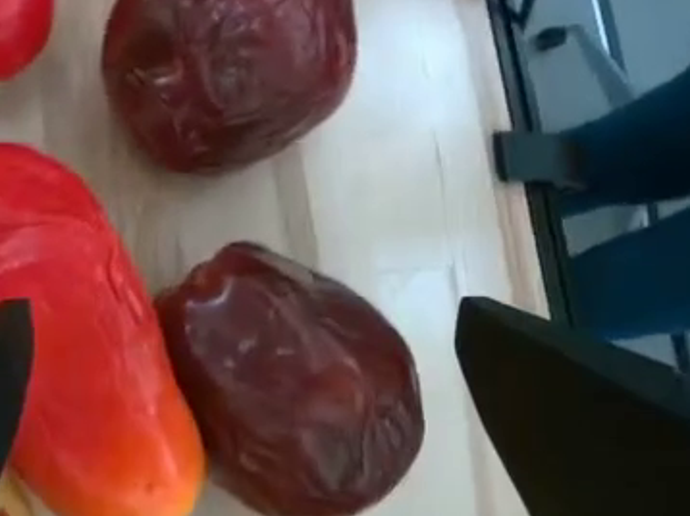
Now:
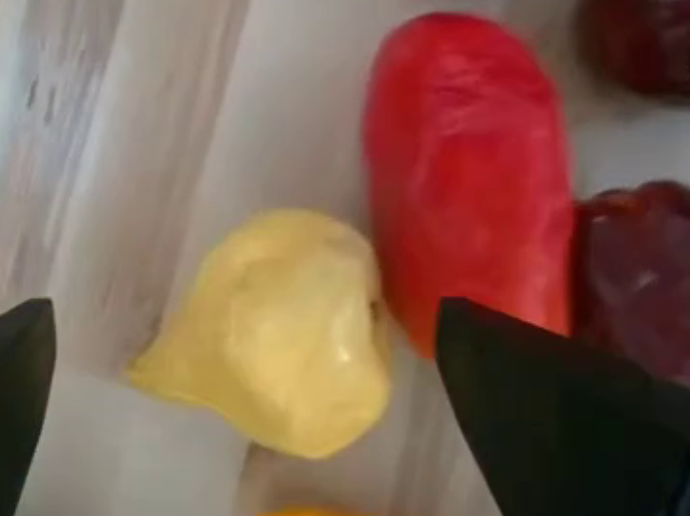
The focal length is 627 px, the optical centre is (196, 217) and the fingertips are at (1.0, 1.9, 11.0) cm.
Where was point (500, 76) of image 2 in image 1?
[31, 200]
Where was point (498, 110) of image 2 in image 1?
[40, 236]
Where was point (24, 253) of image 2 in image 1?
out of view
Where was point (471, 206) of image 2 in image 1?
[47, 342]
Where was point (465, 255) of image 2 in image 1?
[58, 400]
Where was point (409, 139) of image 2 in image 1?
out of view
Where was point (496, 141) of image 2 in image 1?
[47, 267]
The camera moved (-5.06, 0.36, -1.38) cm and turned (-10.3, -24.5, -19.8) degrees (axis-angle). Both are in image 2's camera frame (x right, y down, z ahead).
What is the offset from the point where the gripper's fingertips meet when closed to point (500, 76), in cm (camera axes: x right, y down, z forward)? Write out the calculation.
Same point in image 1: (31, 200)
Lens distortion: small
Corrected for the turn = (31, 200) rotated by (10.3, 24.5, 19.8) degrees = (334, 78)
Parallax in x = 334 - 500 = -166 px
Pixels from centre = 334 - 196 = 138 px
Depth = (focal length × move right - pixels from centre × move ahead) / parallax = (627 × (-5.06) - 138 × (-1.38)) / (-166) = (-3172.62 - (-190.44)) / (-166) = -2982.18 / (-166) = 18.0 cm
Right of the camera = (x - centre x) × depth / focal length = (500 - 196) × 18.0 / 627 = 8.7 cm
Down from the camera = (y - centre y) × depth / focal length = (76 - 217) × 18.0 / 627 = -4.0 cm
Offset = (right, down, depth) - fingertips = (8.7, -4.0, 18.0) - (1.0, 1.9, 11.0) = (7.7, -5.9, 7.0) cm
Between the fingers? no
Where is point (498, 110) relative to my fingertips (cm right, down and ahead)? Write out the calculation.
Same point in image 1: (40, 236)
Lens distortion: small
Corrected for the turn = (40, 236) rotated by (10.3, 24.5, 19.8) degrees = (330, 116)
Parallax in x = 330 - 498 = -168 px
Pixels from centre = 330 - 196 = 134 px
Depth = (focal length × move right - pixels from centre × move ahead) / parallax = (627 × (-5.06) - 134 × (-1.38)) / (-168) = (-3172.62 - (-184.92)) / (-168) = -2987.7 / (-168) = 17.8 cm
Right of the camera = (x - centre x) × depth / focal length = (498 - 196) × 17.8 / 627 = 8.6 cm
Down from the camera = (y - centre y) × depth / focal length = (110 - 217) × 17.8 / 627 = -3.0 cm
Offset = (right, down, depth) - fingertips = (8.6, -3.0, 17.8) - (1.0, 1.9, 11.0) = (7.6, -4.9, 6.8) cm
Between the fingers? no
